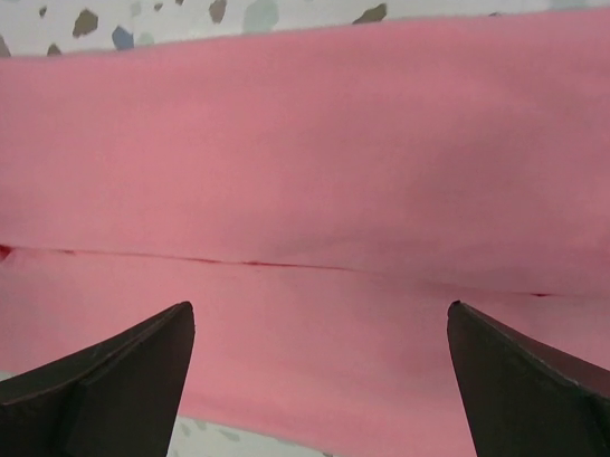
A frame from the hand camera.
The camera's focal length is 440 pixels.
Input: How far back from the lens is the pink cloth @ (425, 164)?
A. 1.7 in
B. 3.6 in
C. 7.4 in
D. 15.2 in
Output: C.
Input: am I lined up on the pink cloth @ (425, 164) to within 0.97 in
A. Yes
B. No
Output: B.
